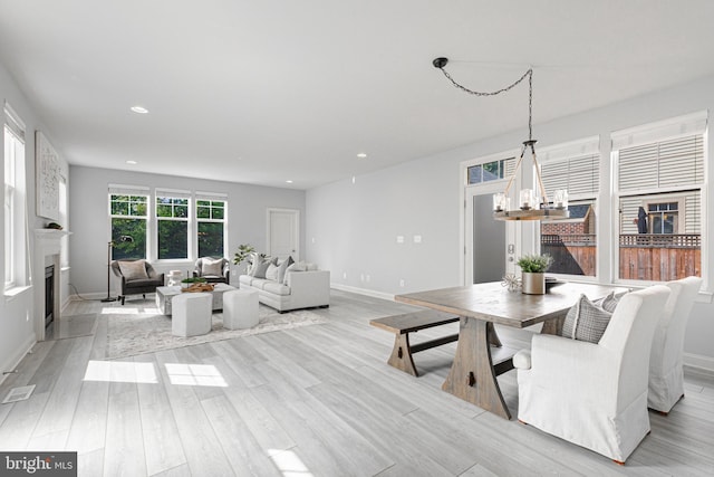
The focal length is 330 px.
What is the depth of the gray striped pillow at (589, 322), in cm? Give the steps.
Edge pixels: (587, 297), (564, 337)
True size ≈ 27.7 cm
Size in the image = √((587 − 564)² + (337 − 297)²) = 46 px
Depth = focal length × true size / size in the image = 330 × 27.7 / 46 = 198.7 cm
